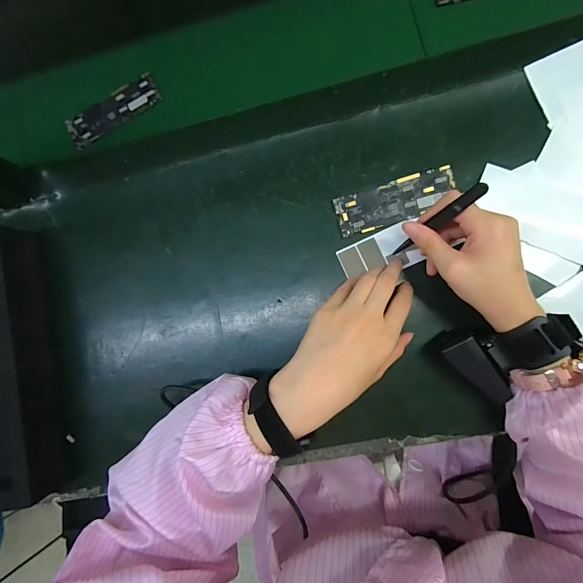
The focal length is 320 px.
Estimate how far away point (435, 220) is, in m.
0.28
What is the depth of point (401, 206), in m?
0.33
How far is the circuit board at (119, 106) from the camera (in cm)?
39.3
